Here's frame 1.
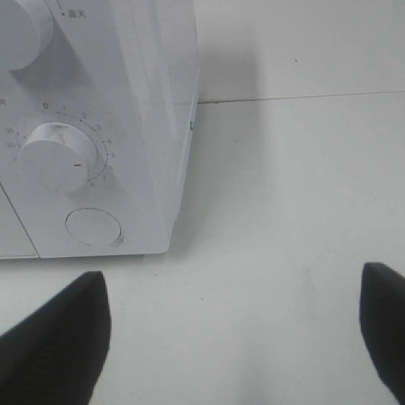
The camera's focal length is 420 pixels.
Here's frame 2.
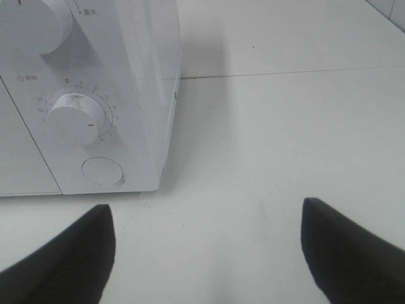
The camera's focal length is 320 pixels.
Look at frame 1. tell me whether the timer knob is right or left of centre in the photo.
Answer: Left
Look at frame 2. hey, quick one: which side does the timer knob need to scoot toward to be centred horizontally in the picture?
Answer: Right
